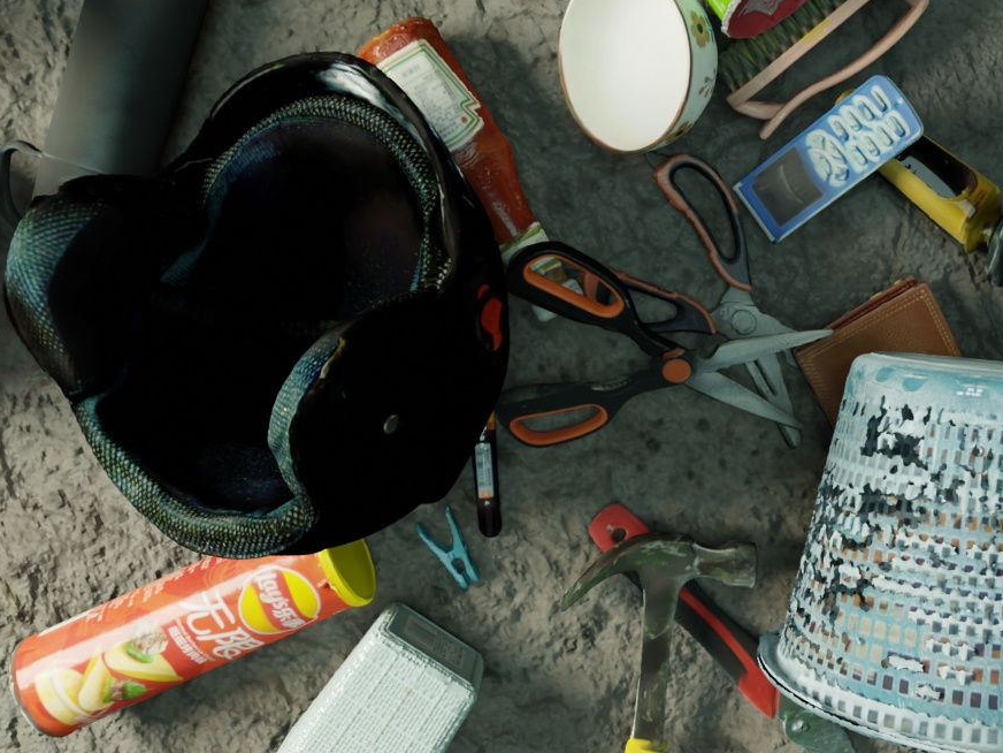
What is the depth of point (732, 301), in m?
0.71
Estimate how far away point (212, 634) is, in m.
0.64
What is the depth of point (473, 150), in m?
0.65
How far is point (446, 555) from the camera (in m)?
0.71
